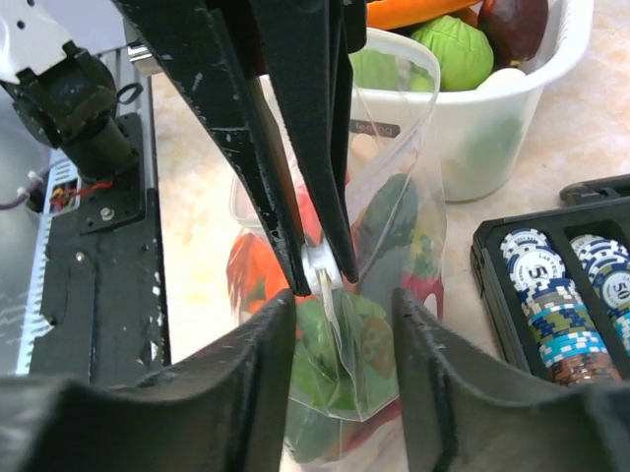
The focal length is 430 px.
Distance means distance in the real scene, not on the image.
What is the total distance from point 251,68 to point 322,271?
0.190 feet

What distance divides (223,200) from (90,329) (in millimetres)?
179

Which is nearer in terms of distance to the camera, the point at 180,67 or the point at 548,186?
the point at 180,67

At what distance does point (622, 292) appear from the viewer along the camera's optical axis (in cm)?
27.7

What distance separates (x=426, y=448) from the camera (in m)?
0.085

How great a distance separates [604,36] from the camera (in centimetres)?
52.6

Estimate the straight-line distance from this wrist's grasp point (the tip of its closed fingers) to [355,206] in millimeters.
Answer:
35

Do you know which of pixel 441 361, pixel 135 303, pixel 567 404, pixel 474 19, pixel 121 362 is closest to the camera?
pixel 567 404

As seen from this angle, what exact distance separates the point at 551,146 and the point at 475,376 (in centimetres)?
43.8

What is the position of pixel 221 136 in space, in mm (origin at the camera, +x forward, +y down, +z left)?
(104, -24, 22)

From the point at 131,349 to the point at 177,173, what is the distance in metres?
0.220

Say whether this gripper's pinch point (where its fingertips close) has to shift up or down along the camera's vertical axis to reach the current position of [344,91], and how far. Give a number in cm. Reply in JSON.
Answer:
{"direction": "up", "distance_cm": 7.0}

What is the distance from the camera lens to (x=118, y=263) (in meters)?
0.448

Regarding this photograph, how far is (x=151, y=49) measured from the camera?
0.093 metres

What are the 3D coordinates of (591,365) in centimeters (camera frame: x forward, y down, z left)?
(23.5, 7.7, -16.3)

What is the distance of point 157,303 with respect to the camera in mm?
411

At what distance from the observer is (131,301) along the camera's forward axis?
0.417 meters

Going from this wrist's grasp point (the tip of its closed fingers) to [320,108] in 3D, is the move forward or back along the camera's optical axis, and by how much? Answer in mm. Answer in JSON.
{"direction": "back", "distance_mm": 47}

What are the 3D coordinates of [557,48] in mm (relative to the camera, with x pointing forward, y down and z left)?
(296, -138, -179)

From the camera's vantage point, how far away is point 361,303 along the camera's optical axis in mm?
161

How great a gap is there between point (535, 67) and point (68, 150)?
0.515 meters

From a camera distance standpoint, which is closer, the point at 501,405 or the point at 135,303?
the point at 501,405

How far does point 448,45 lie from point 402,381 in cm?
40.3

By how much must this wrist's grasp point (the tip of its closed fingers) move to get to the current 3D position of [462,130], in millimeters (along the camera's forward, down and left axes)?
(166, -102, -102)

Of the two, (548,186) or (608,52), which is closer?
(548,186)

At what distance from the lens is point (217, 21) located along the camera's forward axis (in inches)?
3.55

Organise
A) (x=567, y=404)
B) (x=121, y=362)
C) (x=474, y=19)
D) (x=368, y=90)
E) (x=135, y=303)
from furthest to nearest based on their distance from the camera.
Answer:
(x=474, y=19), (x=135, y=303), (x=121, y=362), (x=368, y=90), (x=567, y=404)
